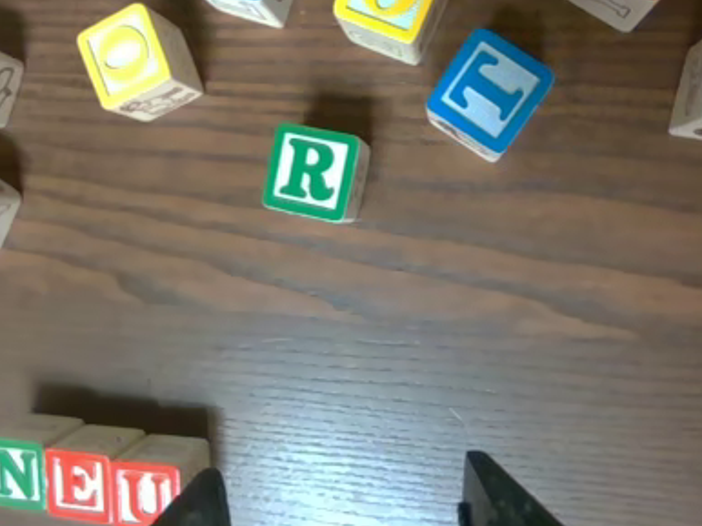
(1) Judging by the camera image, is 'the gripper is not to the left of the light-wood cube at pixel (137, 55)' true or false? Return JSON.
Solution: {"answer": "true"}
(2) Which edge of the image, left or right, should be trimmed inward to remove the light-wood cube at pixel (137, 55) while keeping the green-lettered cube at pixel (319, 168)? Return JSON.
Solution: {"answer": "left"}
